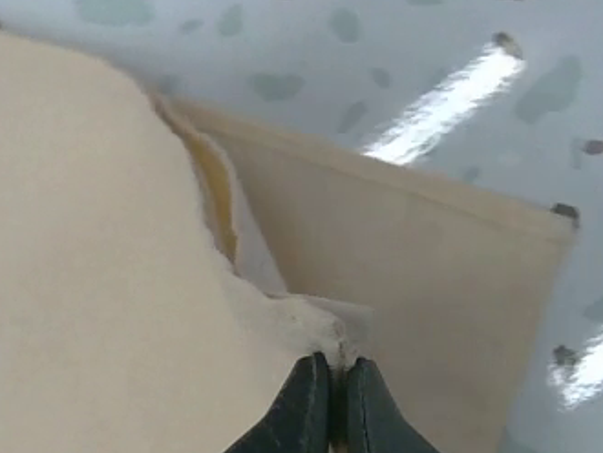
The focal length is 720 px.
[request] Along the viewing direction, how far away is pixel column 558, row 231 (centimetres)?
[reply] Close to 23.8 cm.
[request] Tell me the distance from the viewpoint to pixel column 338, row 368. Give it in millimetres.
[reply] Roughly 138 mm.
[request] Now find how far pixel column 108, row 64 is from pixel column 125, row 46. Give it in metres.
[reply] Just about 0.009 m.
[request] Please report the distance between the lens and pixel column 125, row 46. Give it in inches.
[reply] 10.8 in.
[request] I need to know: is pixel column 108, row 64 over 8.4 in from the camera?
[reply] Yes.
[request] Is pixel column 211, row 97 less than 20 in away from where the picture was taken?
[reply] Yes.
